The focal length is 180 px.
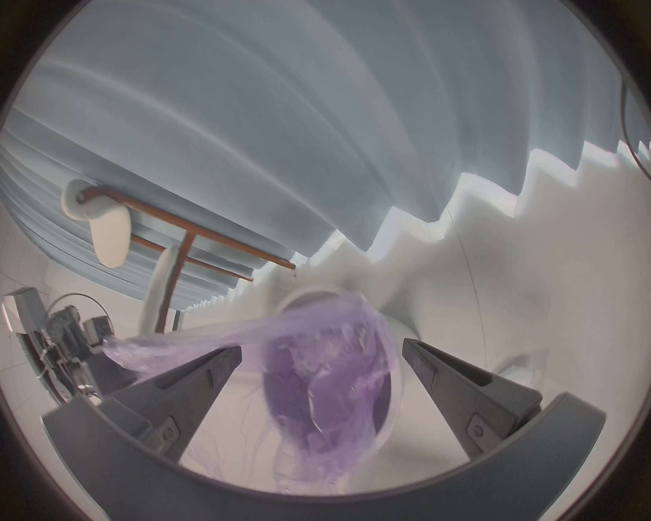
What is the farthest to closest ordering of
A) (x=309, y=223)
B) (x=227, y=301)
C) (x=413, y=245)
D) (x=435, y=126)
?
(x=227, y=301) > (x=309, y=223) > (x=413, y=245) > (x=435, y=126)

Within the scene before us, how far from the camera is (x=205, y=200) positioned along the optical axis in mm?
342

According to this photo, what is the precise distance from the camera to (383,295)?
0.413 metres

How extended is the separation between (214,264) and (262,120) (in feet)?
2.249

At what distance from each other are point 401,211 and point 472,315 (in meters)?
0.289

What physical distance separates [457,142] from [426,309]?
0.341m

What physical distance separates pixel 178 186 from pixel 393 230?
1.732 feet

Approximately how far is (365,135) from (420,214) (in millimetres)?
208

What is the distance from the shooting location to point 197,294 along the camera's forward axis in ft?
3.789

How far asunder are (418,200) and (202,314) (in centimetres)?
171.0

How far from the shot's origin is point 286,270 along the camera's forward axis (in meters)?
0.722

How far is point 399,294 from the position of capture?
15.29 inches

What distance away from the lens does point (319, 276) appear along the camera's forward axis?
0.581m

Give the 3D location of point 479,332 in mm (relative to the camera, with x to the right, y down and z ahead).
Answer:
(290, 133, 249)

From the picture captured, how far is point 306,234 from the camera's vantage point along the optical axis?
1.733 ft

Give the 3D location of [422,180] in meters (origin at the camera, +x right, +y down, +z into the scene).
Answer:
(0.156, -0.129, 0.246)

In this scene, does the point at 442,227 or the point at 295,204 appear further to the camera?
the point at 295,204

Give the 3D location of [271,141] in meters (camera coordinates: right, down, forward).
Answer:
(-0.078, -0.174, 0.222)

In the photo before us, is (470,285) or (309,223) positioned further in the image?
(309,223)

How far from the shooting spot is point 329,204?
325 mm

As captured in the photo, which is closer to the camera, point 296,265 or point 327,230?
point 327,230

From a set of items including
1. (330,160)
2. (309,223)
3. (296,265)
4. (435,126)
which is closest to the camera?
(435,126)

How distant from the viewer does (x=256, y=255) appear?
0.588m
